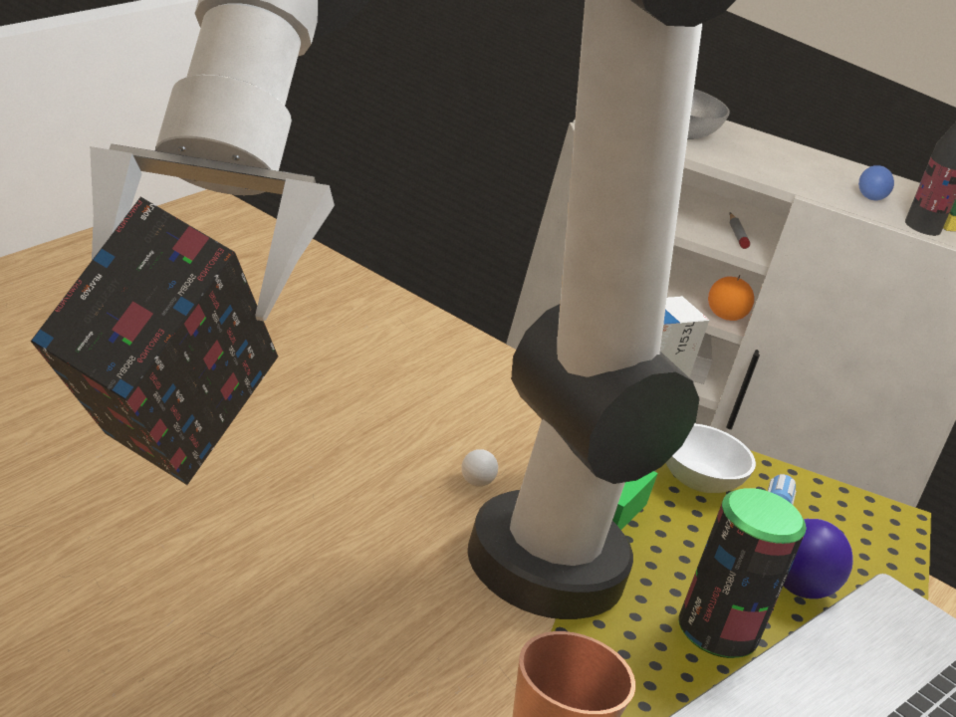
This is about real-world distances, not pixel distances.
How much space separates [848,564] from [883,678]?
10.4 centimetres

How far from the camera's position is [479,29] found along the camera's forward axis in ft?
16.82

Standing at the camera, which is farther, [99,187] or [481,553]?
[481,553]

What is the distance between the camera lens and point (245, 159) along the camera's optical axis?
1.00 metres

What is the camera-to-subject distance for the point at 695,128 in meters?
2.68

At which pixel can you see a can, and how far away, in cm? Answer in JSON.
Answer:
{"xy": [741, 573], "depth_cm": 123.6}

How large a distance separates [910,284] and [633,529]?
1.37 m

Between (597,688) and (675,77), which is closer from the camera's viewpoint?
(675,77)

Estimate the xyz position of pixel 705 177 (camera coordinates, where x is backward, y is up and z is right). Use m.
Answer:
(-2.903, 0.320, 0.403)

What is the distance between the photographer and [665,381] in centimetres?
118.5

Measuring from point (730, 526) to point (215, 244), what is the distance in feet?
1.64

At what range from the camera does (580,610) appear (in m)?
1.27

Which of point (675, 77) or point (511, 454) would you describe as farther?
point (511, 454)

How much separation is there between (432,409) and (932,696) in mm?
499

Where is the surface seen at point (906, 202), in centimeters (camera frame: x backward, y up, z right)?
(-271.6, 25.8, 71.0)

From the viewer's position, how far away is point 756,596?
4.085ft

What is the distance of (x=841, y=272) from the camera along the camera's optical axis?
264.7 centimetres

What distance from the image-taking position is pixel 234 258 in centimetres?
91.4
